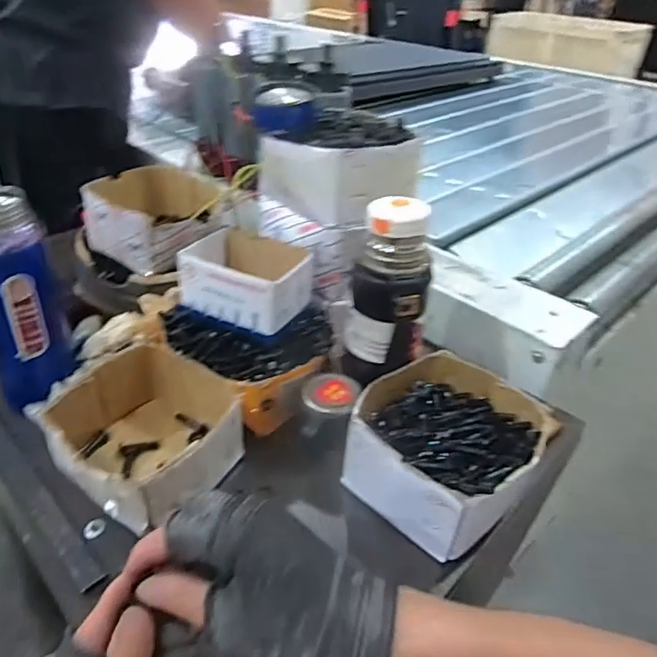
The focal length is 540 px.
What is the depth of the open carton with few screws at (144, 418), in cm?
49.9
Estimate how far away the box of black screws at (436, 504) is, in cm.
49.4
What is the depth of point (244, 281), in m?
0.535
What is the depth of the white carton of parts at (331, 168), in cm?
59.6
